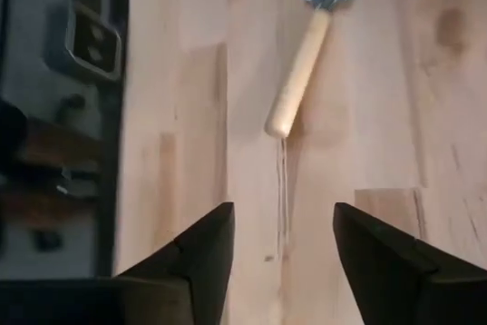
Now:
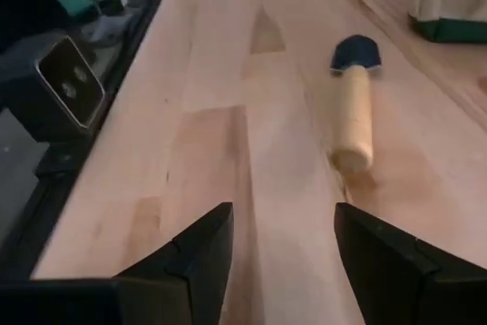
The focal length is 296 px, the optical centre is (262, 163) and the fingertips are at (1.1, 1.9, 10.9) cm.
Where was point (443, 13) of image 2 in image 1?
out of view
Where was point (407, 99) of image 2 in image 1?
[362, 41]
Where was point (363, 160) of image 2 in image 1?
[282, 136]
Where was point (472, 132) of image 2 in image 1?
[397, 87]
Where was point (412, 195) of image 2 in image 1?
[325, 143]
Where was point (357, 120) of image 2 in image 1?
[285, 100]
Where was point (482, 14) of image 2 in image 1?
out of view
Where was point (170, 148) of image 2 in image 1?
[174, 89]
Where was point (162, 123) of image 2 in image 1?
[167, 61]
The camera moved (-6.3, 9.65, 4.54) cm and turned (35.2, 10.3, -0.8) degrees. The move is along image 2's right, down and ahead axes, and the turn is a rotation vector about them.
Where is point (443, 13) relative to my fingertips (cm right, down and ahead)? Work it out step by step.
In image 1: out of view, so can't triangulate
Estimated depth ≈ 21.9 cm
Right of the camera ≈ 13.6 cm
Down from the camera ≈ -11.3 cm
Offset = (right, down, depth) - fingertips = (13.6, -11.3, 21.9) - (1.1, 1.9, 10.9) = (12.5, -13.2, 11.0) cm
Between the fingers? no
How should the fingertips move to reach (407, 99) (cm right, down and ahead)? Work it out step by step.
In image 1: (362, 41)
Lens distortion: small
Corrected for the turn = (362, 41) rotated by (-35.2, -10.3, 0.8) degrees = (301, 233)
Parallax in y = 233 - 99 = 134 px
Pixels from centre = 233 - 163 = 70 px
Depth = (focal length * move down - pixels from centre * move ahead) / parallax = (296 * 9.65 - 70 * 4.54) / 134 = (2856.4 - 317.8) / 134 = 2538.6 / 134 = 18.9 cm
Right of the camera = (x - centre x) * depth / focal length = (407 - 262) * 18.9 / 296 = 9.3 cm
Down from the camera = (y - centre y) * depth / focal length = (99 - 163) * 18.9 / 296 = -4.1 cm
Offset = (right, down, depth) - fingertips = (9.3, -4.1, 18.9) - (1.1, 1.9, 10.9) = (8.2, -6.0, 8.0) cm
Between the fingers? no
